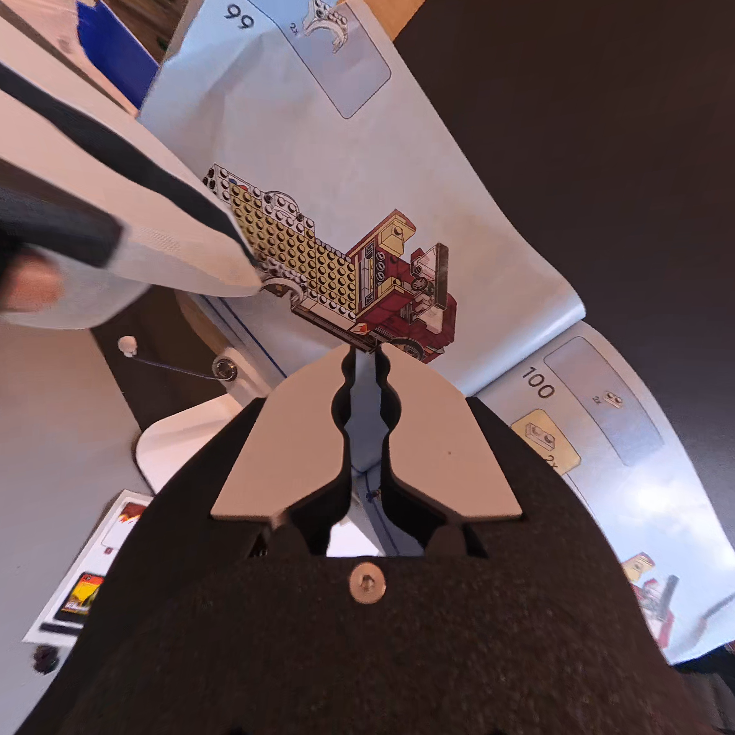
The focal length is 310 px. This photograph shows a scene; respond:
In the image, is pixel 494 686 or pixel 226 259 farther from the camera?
pixel 226 259

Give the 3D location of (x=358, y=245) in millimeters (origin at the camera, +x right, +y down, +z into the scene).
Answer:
(-4, -52, 131)

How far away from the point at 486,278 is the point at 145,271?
0.12m

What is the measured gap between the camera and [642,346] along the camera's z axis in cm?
12.5

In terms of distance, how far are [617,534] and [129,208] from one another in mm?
219

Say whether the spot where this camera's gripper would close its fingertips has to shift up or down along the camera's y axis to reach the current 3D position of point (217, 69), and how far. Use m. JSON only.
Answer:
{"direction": "up", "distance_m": 0.114}

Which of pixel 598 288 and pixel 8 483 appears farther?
pixel 8 483

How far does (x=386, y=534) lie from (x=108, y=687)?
0.13 m

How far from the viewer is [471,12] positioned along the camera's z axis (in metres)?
0.12

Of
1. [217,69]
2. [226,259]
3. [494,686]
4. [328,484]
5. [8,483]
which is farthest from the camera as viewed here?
[8,483]

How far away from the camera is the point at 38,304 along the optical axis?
0.268 feet

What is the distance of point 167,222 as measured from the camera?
0.284 ft

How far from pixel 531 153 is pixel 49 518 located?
330 mm

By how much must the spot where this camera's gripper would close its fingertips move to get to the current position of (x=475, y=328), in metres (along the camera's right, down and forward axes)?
(0.045, -0.008, -0.017)

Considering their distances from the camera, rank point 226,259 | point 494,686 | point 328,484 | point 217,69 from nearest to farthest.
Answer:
point 494,686, point 328,484, point 226,259, point 217,69

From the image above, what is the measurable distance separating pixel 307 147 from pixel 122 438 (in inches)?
9.82

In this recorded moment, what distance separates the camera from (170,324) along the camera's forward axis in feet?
1.04

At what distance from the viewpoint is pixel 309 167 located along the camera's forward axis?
0.425 feet

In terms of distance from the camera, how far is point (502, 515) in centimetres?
6.4

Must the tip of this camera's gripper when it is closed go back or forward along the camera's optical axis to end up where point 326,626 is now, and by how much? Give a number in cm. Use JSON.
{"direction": "back", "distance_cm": 9.9}

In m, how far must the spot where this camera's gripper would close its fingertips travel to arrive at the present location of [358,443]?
0.05

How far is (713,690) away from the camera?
4.825 feet

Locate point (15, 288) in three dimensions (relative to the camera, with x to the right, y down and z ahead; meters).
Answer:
(-0.086, -0.019, 0.075)

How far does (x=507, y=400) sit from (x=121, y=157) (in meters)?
0.17

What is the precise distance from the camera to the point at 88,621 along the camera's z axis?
0.160 ft

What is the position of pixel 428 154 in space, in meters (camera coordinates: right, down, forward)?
(0.024, -0.084, 0.121)

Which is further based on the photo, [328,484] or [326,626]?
[328,484]
